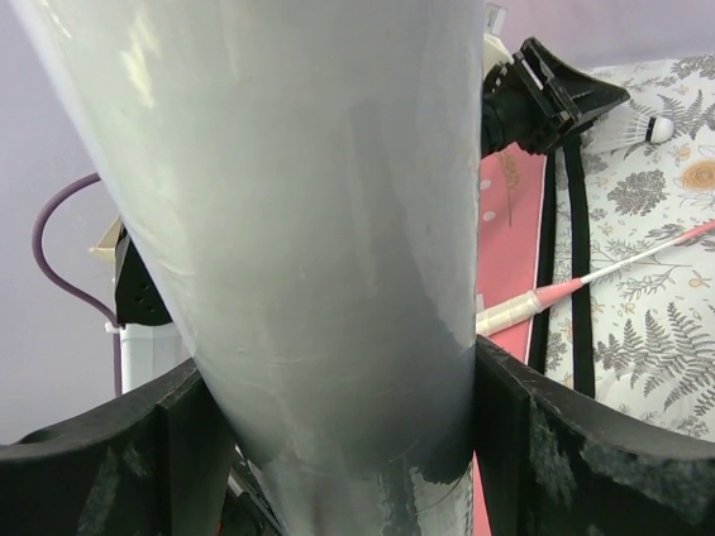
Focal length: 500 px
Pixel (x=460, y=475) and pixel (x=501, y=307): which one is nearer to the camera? Should be pixel (x=460, y=475).
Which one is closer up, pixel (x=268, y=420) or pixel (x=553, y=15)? Looks like pixel (x=268, y=420).
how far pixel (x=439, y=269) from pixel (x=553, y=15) About 28.7 inches apart.
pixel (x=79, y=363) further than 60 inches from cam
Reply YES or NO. NO
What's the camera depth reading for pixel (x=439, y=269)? The depth is 3.1 inches.
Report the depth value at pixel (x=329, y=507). Around 4.2 inches.
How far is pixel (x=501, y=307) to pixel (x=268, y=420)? Straight line: 17.6 inches.
